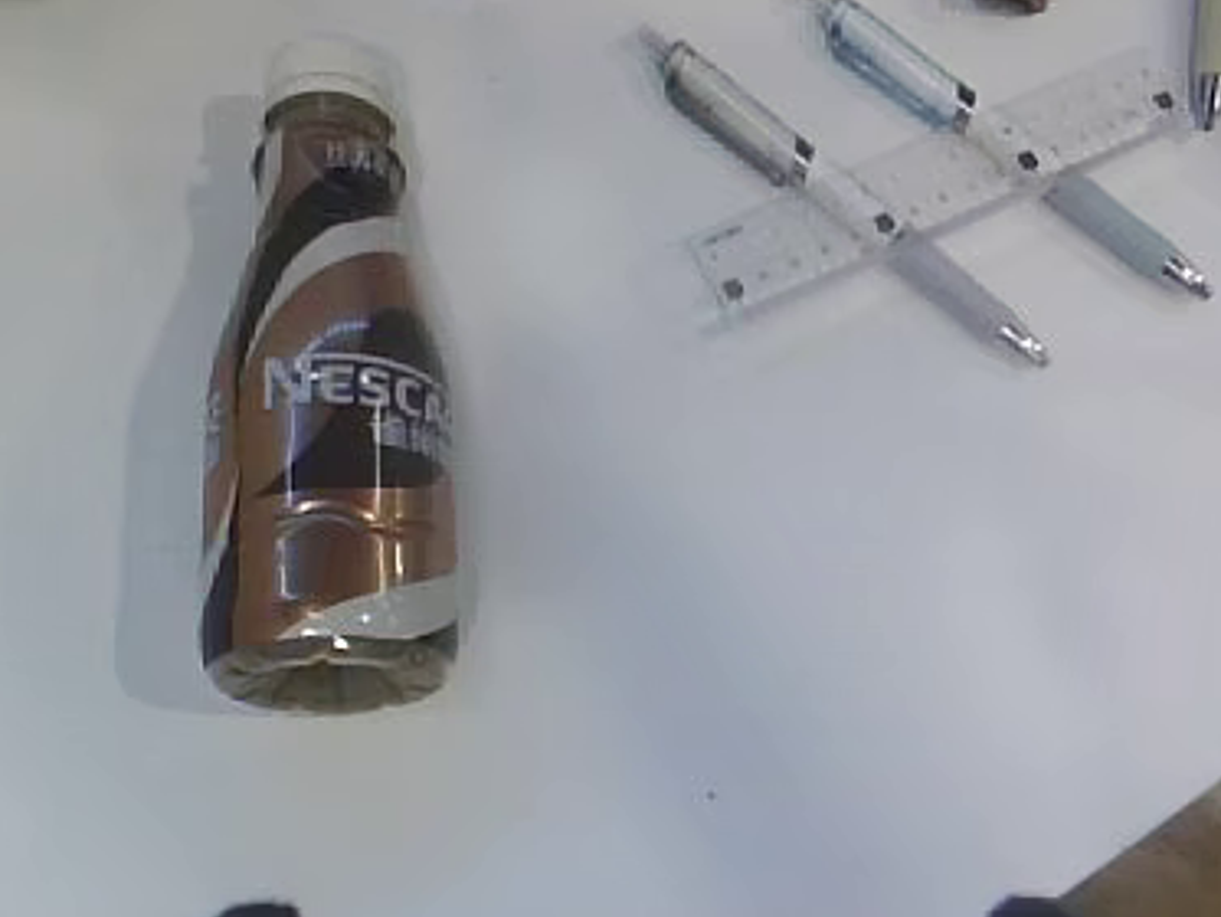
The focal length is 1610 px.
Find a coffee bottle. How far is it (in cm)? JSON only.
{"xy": [332, 545], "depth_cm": 34.7}
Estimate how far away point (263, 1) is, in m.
0.447
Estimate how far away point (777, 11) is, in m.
0.476
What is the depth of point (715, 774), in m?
0.406
